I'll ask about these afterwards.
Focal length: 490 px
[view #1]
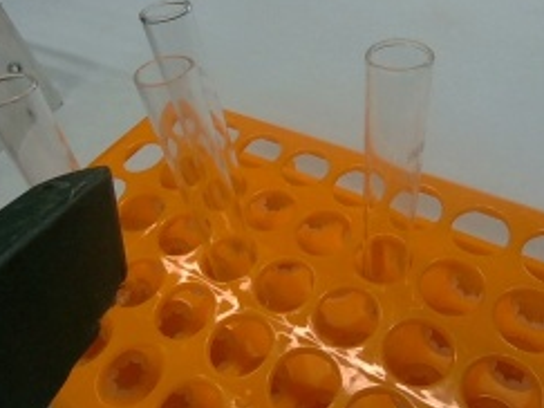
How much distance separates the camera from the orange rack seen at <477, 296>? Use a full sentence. In camera coordinates, the orange rack seen at <477, 296> has a depth of 140 mm.
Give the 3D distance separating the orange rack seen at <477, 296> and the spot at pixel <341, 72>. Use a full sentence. The distance of the orange rack seen at <477, 296> from the spot at pixel <341, 72> is about 194 mm.
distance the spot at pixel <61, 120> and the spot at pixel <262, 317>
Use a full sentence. The 3D distance between the spot at pixel <61, 120> and the spot at pixel <262, 317> comes to 242 mm.
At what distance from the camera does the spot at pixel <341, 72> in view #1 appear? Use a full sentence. The z-distance from the camera to the spot at pixel <341, 72> in view #1 is 299 mm.
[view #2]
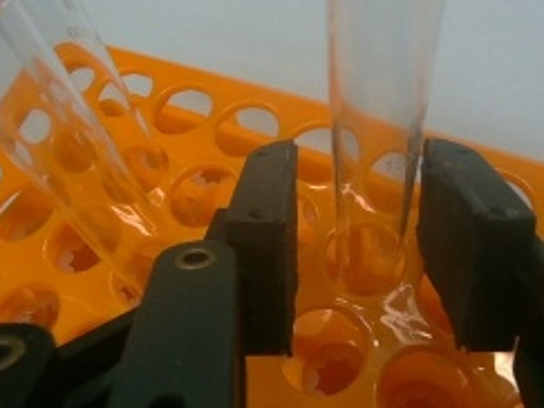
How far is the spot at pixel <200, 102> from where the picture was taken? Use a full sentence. From the lens, the spot at pixel <200, 102> is about 149 mm away.
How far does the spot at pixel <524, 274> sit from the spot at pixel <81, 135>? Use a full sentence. Measured point to point, the spot at pixel <81, 135> and the spot at pixel <524, 274> are 76 mm apart.
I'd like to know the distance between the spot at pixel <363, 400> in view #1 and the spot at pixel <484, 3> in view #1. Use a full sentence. The estimated distance from the spot at pixel <484, 3> in view #1 to the spot at pixel <363, 400> in view #1 is 299 mm.
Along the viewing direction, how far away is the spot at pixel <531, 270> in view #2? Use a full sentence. Judging by eye, the spot at pixel <531, 270> in view #2 is 71 mm from the camera.
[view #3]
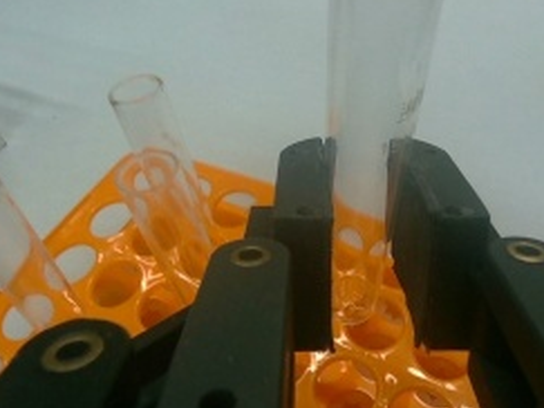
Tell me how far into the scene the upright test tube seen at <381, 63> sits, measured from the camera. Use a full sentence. The upright test tube seen at <381, 63> appears at a camera distance of 71 mm.
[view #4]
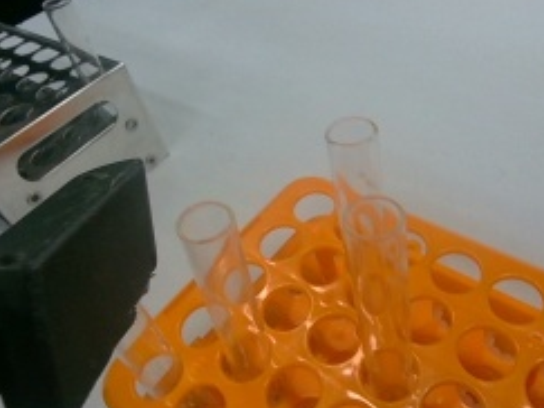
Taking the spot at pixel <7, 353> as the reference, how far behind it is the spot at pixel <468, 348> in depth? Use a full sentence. The depth offset of the spot at pixel <468, 348> relative to the spot at pixel <7, 353> is 88 mm.
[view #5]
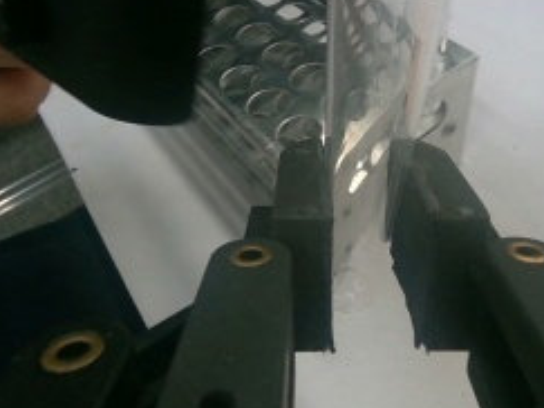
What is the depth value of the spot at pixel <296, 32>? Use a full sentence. The camera depth at the spot at pixel <296, 32> is 234 mm.
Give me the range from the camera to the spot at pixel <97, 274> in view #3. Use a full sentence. The spot at pixel <97, 274> in view #3 appears at a camera distance of 183 mm.
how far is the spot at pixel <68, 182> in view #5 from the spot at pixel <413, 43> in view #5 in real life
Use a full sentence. Between the spot at pixel <413, 43> in view #5 and the spot at pixel <68, 182> in view #5, the distance is 1274 mm.
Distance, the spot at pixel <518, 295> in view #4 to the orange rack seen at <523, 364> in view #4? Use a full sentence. A string stretched from the spot at pixel <518, 295> in view #4 to the orange rack seen at <523, 364> in view #4 would measure 73 mm.
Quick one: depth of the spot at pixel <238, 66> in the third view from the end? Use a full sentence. In camera coordinates, the spot at pixel <238, 66> in the third view from the end has a depth of 333 mm.
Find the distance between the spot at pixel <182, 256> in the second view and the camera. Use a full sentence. Looking through the camera, the spot at pixel <182, 256> in the second view is about 75 mm away.
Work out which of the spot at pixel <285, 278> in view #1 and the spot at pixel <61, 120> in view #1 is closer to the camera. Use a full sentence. In the comparison between the spot at pixel <285, 278> in view #1 and the spot at pixel <61, 120> in view #1, the closer to the camera is the spot at pixel <285, 278> in view #1.
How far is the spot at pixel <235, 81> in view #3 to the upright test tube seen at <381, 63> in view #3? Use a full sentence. Measured in 3D, the distance from the spot at pixel <235, 81> in view #3 to the upright test tube seen at <381, 63> in view #3 is 262 mm.
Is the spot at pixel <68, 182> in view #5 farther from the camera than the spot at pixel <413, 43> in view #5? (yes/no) yes
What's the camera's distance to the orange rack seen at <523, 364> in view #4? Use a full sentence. The distance from the camera to the orange rack seen at <523, 364> in view #4 is 145 mm.
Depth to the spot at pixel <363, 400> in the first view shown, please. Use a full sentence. The camera is separated from the spot at pixel <363, 400> in the first view shown by 126 mm.
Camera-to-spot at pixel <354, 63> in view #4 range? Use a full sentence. The spot at pixel <354, 63> in view #4 has a depth from the camera of 367 mm.
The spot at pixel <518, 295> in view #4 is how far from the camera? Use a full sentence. The spot at pixel <518, 295> in view #4 sits 209 mm from the camera.
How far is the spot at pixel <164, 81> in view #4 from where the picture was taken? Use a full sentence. The depth of the spot at pixel <164, 81> in view #4 is 412 mm.
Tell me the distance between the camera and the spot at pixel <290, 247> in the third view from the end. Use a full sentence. From where the picture was taken, the spot at pixel <290, 247> in the third view from the end is about 80 mm away.
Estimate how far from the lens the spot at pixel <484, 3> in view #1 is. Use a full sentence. The spot at pixel <484, 3> in view #1 sits 320 mm from the camera.
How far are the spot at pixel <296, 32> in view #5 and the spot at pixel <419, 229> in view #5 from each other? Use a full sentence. The distance separating the spot at pixel <296, 32> in view #5 and the spot at pixel <419, 229> in view #5 is roughly 178 mm.
